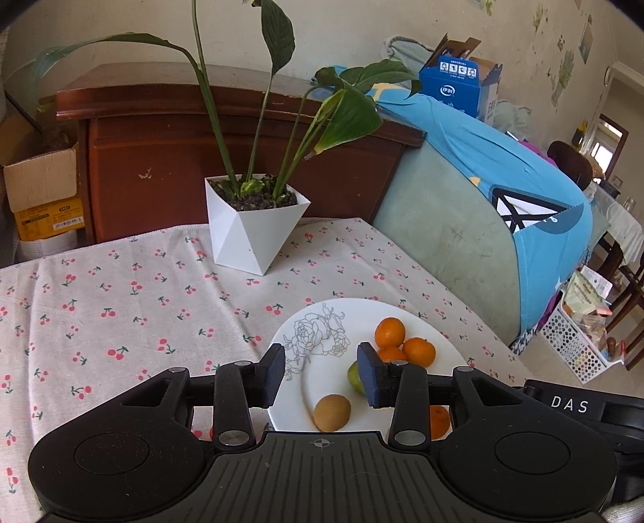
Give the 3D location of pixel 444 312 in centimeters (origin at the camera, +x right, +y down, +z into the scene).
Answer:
(15.4, 4.4, 35.9)

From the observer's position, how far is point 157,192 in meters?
0.28

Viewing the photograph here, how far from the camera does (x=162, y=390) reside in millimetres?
80

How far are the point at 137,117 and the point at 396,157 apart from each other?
378mm

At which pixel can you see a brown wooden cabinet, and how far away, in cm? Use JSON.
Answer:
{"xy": [161, 161], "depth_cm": 25.7}

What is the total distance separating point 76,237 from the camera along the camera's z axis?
0.36 m

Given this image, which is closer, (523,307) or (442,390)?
(442,390)

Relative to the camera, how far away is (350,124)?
122 mm

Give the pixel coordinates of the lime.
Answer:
(356, 378)

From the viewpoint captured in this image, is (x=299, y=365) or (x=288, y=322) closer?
(x=299, y=365)

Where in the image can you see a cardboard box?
[40,189]

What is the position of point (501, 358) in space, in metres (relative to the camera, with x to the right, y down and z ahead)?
(0.222, 0.100, 0.318)

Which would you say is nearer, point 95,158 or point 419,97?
point 95,158

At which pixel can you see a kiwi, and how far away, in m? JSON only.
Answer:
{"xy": [332, 412], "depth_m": 0.194}

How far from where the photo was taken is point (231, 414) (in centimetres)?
7.0

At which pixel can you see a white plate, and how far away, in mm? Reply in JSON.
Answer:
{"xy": [322, 386], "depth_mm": 231}

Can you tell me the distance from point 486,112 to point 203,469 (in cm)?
72.8

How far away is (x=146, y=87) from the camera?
0.19m

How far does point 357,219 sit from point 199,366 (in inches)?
13.80

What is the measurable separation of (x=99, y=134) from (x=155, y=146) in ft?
0.20

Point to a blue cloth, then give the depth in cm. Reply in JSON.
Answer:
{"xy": [503, 193], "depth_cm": 34.8}

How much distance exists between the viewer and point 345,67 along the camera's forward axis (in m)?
0.59

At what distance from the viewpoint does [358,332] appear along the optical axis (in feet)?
0.94
